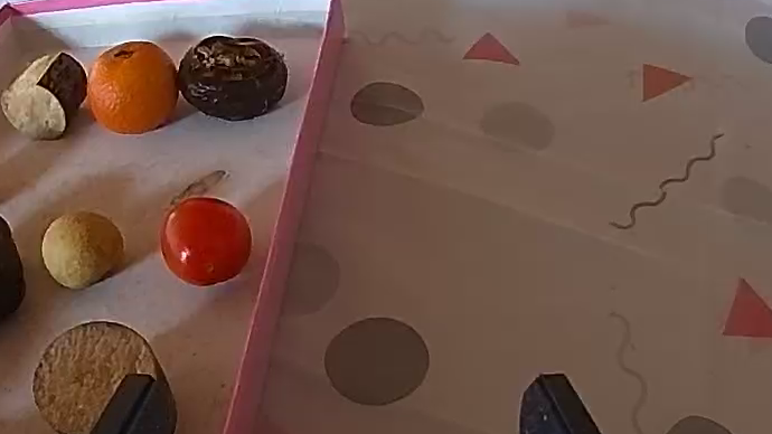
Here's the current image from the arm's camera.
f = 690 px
### Using clock directions with 12 straight ahead, is the red tomato at (x=205, y=239) nearer 3 o'clock or 9 o'clock for someone in front of the camera facing it?
3 o'clock

### To make the centring error on the red tomato at (x=205, y=239) worse, should the camera be rotated right or left?
right

